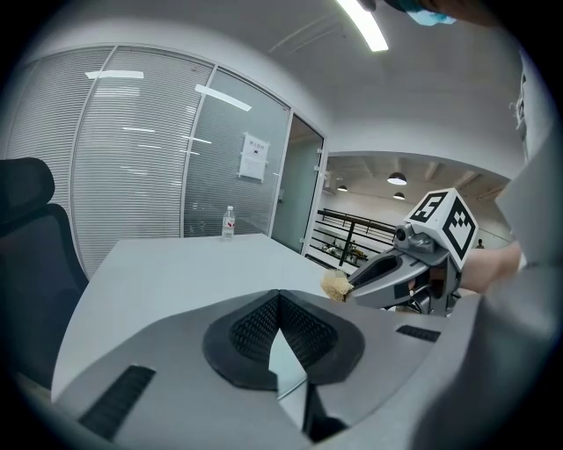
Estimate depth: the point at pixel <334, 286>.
about 14cm
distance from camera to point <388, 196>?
about 262cm
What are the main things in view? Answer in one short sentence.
A table, a bottle, a dark chair, glass partitions with blinds, a posted paper, ceiling lights, and two grippers, one by a small tan object, are in view.
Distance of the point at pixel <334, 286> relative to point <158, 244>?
about 75cm
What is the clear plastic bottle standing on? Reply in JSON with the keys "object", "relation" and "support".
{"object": "clear plastic bottle", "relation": "on", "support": "white table"}
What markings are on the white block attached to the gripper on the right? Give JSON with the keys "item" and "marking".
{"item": "white block on the right-hand gripper", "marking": "black and white square marker patterns"}
